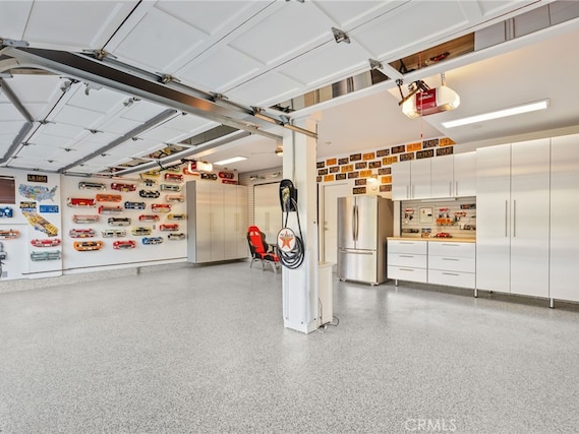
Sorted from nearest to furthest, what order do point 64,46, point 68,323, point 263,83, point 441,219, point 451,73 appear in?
point 64,46
point 263,83
point 451,73
point 68,323
point 441,219

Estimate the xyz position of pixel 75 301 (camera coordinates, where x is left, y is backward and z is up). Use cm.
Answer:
(345, -484, -137)

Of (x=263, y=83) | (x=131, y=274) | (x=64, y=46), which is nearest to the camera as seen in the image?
(x=64, y=46)

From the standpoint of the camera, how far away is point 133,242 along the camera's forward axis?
23.5 feet

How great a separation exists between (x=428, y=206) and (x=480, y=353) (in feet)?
11.5

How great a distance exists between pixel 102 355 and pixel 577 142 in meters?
6.26

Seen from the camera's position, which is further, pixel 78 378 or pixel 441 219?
pixel 441 219

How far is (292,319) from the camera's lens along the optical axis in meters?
3.36

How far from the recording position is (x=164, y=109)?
282cm

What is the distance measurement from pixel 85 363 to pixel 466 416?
310cm

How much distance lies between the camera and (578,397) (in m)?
1.99

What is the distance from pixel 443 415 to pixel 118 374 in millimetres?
2507

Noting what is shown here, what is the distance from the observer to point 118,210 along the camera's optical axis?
7.03 metres

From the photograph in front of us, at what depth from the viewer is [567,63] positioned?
8.57 feet

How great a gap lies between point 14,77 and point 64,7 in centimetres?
121

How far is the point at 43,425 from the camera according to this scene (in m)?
1.90

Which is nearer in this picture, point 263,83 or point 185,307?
point 263,83

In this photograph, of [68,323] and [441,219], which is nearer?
[68,323]

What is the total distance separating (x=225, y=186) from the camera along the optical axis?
28.0ft

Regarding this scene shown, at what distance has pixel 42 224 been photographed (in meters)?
6.10

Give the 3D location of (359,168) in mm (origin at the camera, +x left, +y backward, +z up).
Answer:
(-1629, -6666, 1128)

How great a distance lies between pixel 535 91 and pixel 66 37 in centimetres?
432

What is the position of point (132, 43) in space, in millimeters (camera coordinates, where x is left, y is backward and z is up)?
(899, -1708, 1002)
